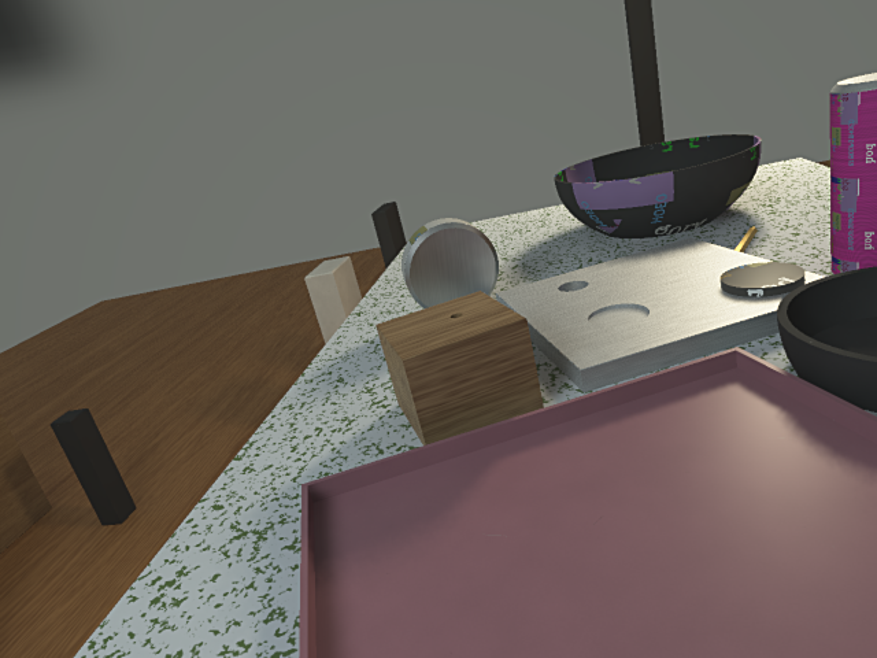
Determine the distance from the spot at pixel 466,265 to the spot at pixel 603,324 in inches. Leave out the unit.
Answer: 5.9
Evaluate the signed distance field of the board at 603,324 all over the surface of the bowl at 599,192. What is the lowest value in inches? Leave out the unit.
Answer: 1.8
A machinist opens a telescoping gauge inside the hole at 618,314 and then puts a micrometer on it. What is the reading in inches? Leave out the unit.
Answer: 1.7
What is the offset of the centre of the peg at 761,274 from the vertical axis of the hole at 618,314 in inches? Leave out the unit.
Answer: 4.0
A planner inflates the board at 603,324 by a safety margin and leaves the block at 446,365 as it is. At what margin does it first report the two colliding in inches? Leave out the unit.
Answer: 1.1
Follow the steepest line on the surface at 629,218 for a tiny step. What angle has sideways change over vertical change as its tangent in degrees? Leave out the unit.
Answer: 35
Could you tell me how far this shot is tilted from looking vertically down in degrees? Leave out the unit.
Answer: 70
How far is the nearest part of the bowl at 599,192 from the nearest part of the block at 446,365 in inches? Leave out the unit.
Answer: 10.2
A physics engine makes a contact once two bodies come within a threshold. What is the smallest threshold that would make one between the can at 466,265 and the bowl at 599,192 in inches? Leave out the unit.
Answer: 5.2
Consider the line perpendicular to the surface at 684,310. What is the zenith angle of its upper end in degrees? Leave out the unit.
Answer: 0
